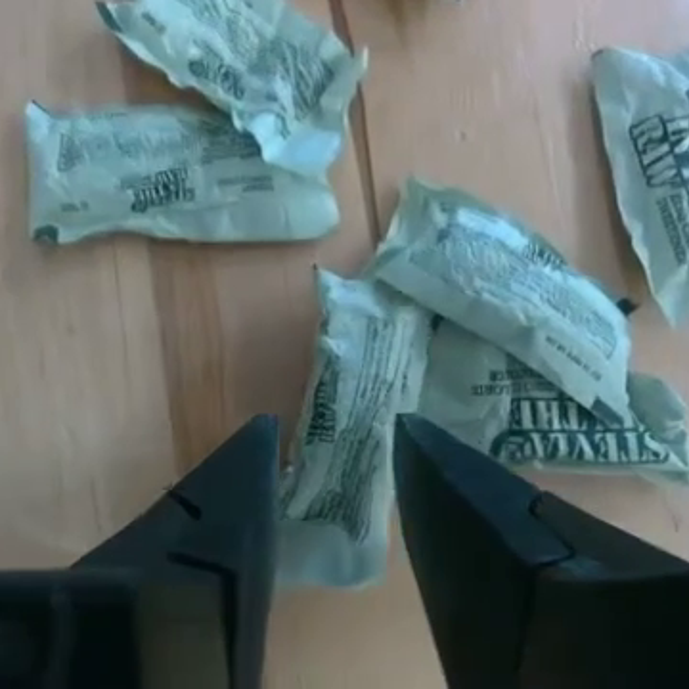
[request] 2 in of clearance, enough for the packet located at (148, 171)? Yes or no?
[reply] Yes
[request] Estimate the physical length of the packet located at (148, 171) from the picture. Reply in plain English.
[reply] About 2 in, I think.
